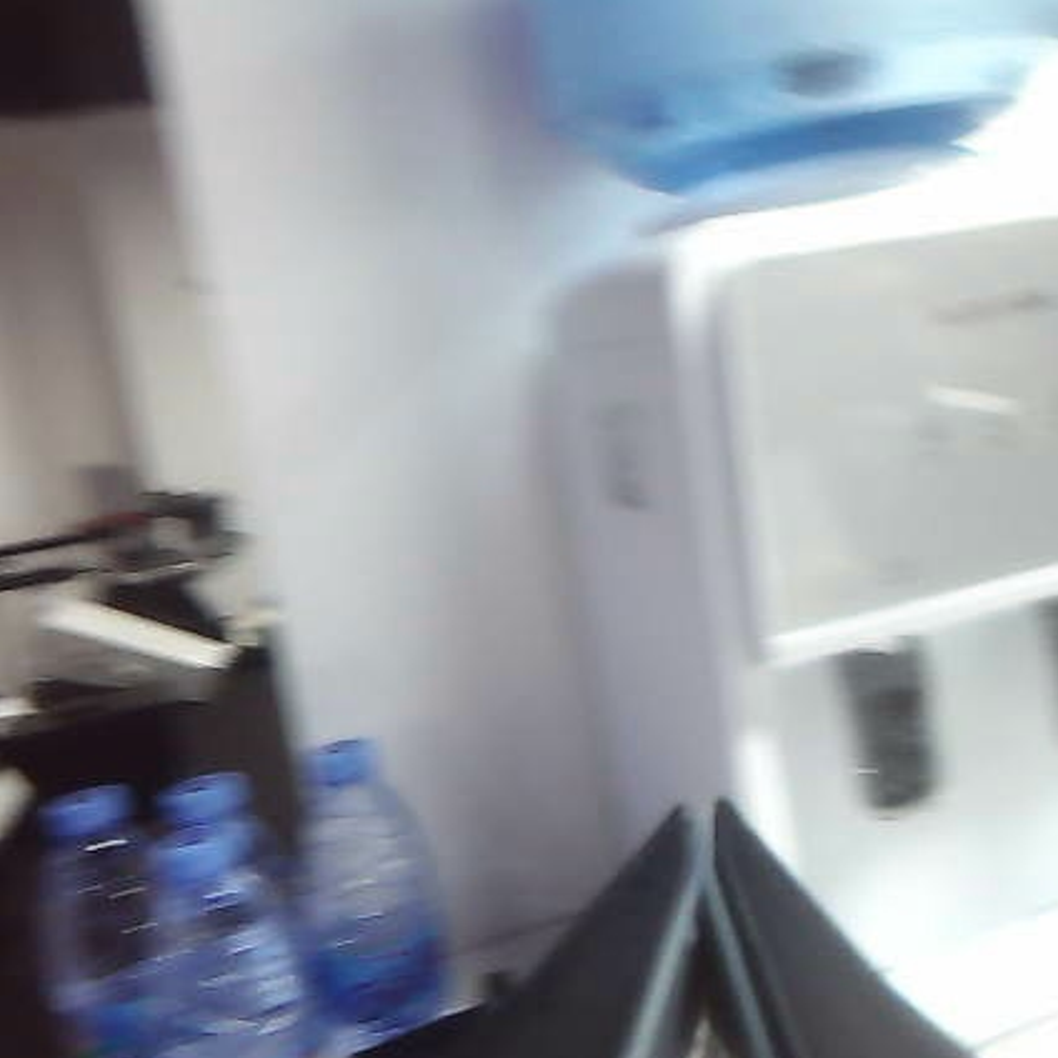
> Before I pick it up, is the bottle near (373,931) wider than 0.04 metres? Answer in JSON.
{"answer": true}
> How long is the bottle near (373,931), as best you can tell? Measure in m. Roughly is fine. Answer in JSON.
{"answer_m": 0.16}
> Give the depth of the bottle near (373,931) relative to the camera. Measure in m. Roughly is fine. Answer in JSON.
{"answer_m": 0.62}
